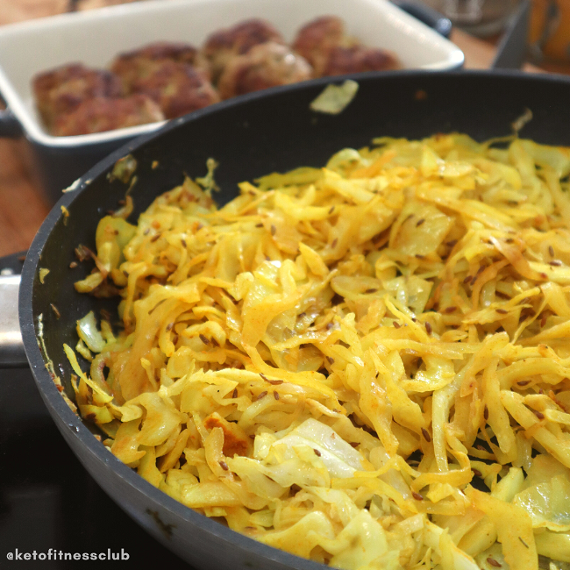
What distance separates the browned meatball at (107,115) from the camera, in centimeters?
56.9
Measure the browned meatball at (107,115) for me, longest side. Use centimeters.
6.3
